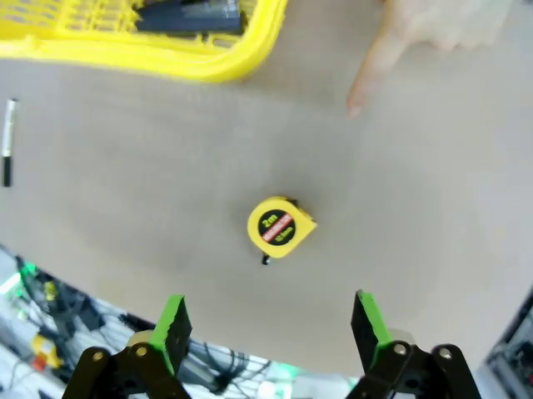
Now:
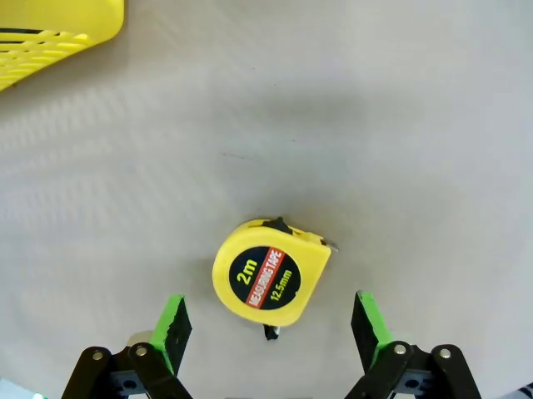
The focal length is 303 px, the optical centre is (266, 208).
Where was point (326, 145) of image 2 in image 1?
[333, 172]
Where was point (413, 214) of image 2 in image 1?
[363, 224]
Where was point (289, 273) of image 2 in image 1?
[290, 228]
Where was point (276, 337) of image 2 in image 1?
[266, 264]
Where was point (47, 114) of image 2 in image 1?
[177, 83]
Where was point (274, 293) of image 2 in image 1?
[278, 236]
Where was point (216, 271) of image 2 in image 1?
[253, 215]
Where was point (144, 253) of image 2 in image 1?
[209, 190]
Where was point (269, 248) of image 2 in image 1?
[286, 213]
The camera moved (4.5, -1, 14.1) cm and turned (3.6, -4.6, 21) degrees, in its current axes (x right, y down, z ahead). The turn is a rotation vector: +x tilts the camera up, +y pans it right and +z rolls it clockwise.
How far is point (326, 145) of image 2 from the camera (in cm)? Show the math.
Match in image 1: (333, 172)
Lens distortion: small
Corrected for the turn = (333, 172) rotated by (-3.6, 4.6, -21) degrees = (344, 164)
Parallax in y = 164 - 145 = 19 px
Pixels from centre = 164 - 208 = -44 px
Depth = (focal length × move down - pixels from centre × move ahead) / parallax = (303 × (-1) - (-44) × 14.1) / 19 = (-303 - (-620.4)) / 19 = 317.4 / 19 = 16.7 cm
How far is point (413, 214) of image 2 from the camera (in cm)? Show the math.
Match in image 1: (363, 224)
Lens distortion: too large to triangulate
Estimated depth ≈ 16.9 cm
